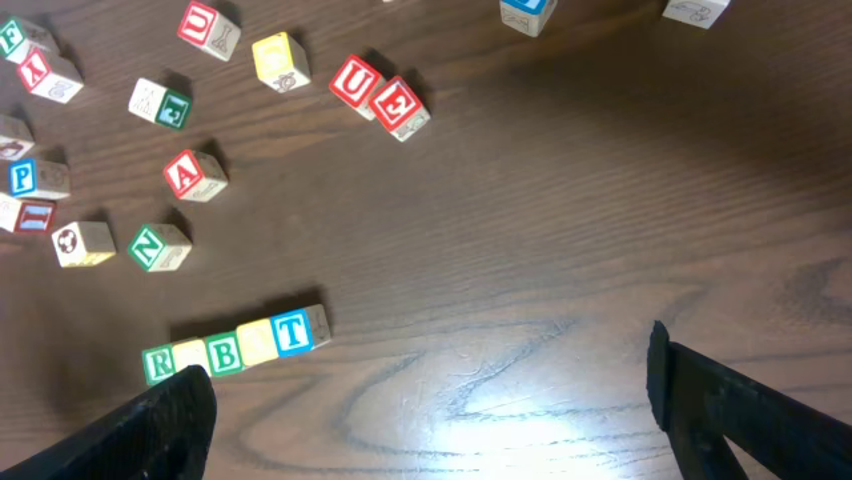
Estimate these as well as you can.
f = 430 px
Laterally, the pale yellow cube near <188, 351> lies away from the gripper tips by 18.2 centimeters left.
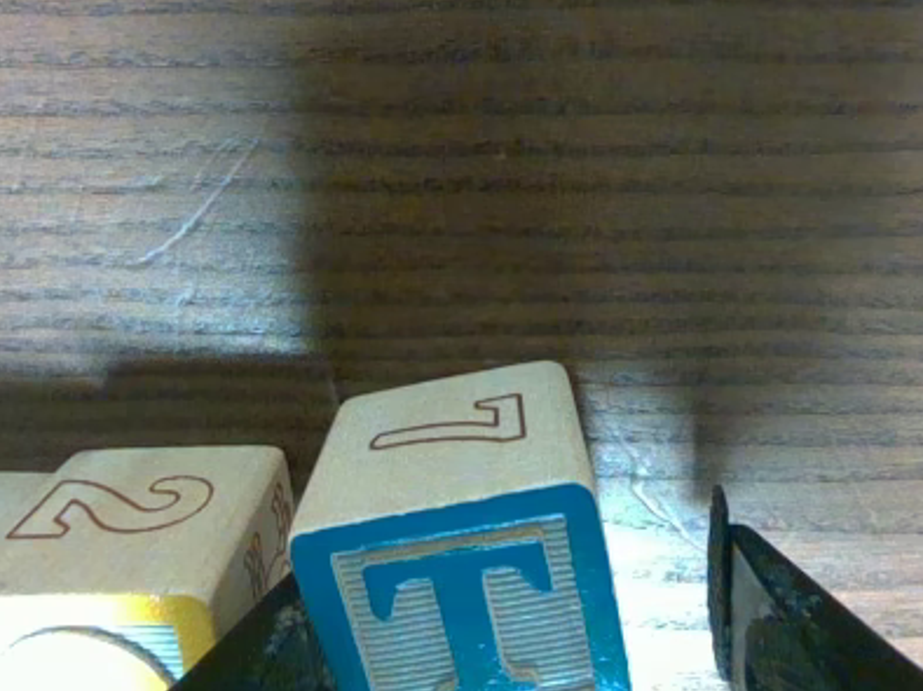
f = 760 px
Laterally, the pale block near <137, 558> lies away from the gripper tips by 4.0 centimeters left.
